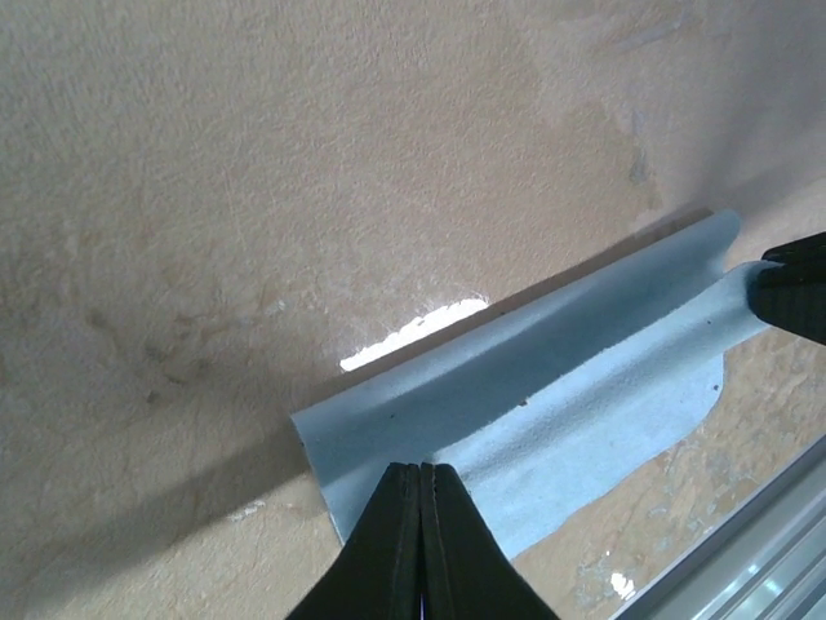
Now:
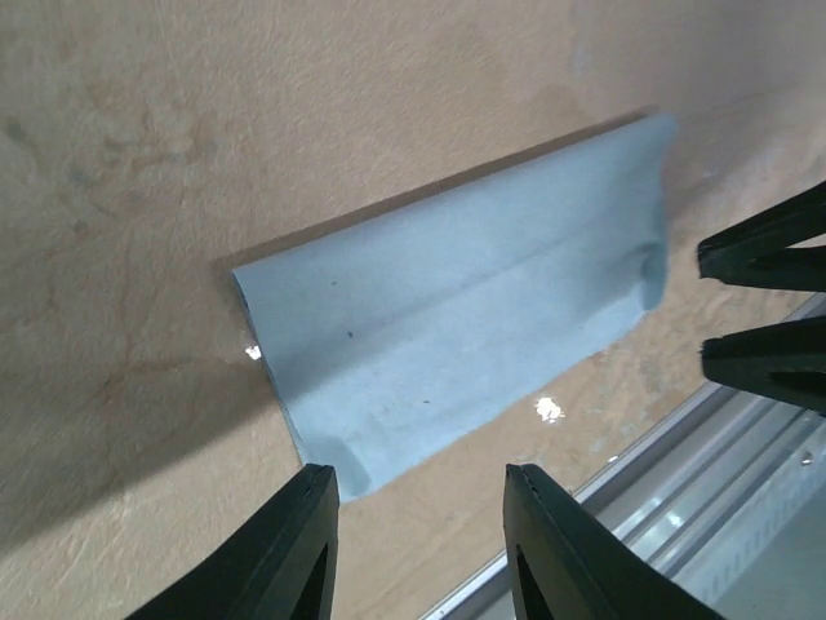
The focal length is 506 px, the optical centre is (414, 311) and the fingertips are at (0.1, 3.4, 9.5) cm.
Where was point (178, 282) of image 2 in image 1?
[243, 437]
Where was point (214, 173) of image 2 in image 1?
[278, 332]
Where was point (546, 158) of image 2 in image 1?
[606, 269]
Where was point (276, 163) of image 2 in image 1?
[338, 314]
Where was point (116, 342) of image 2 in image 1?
[185, 500]
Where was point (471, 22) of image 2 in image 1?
[530, 152]
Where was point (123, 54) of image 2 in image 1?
[195, 236]
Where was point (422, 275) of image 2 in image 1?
[480, 397]
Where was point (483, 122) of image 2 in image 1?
[542, 244]
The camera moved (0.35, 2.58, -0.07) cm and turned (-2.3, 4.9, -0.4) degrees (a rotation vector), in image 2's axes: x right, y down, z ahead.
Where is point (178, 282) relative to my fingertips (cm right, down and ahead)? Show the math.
In image 1: (243, 437)
Lens distortion: small
Without the rotation = (243, 437) rotated by (2.3, -4.9, 0.4) degrees = (194, 418)
Shift in y = 418 - 282 = 136 px
Pixels from centre = 418 - 311 = 107 px
Depth = (focal length * move down - pixels from centre * move ahead) / shift = (506 * 2.58 - 107 * (-0.07)) / 136 = (1305.48 - (-7.49)) / 136 = 1312.97 / 136 = 9.7 cm
Right of the camera = (x - centre x) * depth / focal length = (178 - 414) * 9.7 / 506 = -4.5 cm
Down from the camera = (y - centre y) * depth / focal length = (282 - 311) * 9.7 / 506 = -0.6 cm
Offset = (right, down, depth) - fingertips = (-4.5, -0.6, 9.7) - (0.1, 3.4, 9.5) = (-4.6, -4.0, 0.2) cm
Would closing now pinch that exact spot? no
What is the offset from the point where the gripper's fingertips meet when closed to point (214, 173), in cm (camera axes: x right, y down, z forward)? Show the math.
In image 1: (278, 332)
Lens distortion: small
Without the rotation = (278, 332) rotated by (2.3, -4.9, 0.4) degrees = (230, 311)
Shift in y = 311 - 173 = 138 px
Pixels from centre = 311 - 311 = 0 px
Depth = (focal length * move down - pixels from centre * move ahead) / shift = (506 * 2.58 - 0 * (-0.07)) / 138 = (1305.48 - 0) / 138 = 1305.48 / 138 = 9.5 cm
Right of the camera = (x - centre x) * depth / focal length = (214 - 414) * 9.5 / 506 = -3.8 cm
Down from the camera = (y - centre y) * depth / focal length = (173 - 311) * 9.5 / 506 = -2.6 cm
Offset = (right, down, depth) - fingertips = (-3.8, -2.6, 9.5) - (0.1, 3.4, 9.5) = (-3.9, -6.0, 0.0) cm
Would closing now pinch that exact spot? no
